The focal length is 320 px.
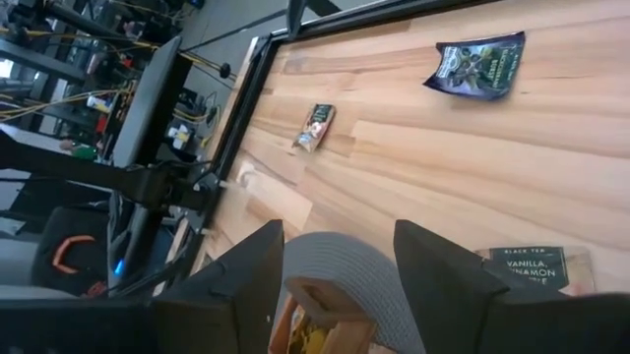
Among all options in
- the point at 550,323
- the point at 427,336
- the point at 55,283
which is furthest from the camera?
the point at 55,283

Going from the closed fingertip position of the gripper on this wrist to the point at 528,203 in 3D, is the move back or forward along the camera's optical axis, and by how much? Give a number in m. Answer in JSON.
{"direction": "forward", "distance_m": 0.119}

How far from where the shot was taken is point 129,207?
1.013 meters

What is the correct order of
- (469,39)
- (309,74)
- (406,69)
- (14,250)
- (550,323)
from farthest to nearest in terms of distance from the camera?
1. (14,250)
2. (309,74)
3. (406,69)
4. (469,39)
5. (550,323)

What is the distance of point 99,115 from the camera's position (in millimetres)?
3465

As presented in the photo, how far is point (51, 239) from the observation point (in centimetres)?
183.4

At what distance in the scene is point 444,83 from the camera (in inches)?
11.46

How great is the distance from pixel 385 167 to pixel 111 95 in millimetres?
4051

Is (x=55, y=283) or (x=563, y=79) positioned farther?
(x=55, y=283)

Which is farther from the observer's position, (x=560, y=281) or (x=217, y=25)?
(x=217, y=25)

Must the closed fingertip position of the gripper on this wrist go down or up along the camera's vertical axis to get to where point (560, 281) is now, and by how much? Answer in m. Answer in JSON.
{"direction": "down", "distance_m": 0.045}

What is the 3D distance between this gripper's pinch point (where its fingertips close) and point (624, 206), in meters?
0.194

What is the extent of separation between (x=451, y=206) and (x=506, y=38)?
0.155 m

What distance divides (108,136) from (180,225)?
3.295 m

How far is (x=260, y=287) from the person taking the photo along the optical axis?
72 millimetres

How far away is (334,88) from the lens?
0.465m

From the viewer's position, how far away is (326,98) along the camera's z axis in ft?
1.549

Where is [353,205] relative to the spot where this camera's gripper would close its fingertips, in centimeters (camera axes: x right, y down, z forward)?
(3.7, 1.1, 25.5)

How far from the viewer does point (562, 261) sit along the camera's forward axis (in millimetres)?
200

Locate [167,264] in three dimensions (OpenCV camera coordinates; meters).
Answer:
(-0.302, 0.177, 0.664)

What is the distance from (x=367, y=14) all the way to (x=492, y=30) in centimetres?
17.9

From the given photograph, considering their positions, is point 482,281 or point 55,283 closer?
point 482,281

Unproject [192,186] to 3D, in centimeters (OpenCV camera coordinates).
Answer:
(-24.7, 1.5, 65.7)

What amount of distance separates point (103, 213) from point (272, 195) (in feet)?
6.152

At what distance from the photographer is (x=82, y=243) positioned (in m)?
1.881

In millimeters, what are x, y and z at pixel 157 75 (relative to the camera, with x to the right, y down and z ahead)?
(-451, -303, 921)

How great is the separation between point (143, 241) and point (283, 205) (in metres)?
0.640
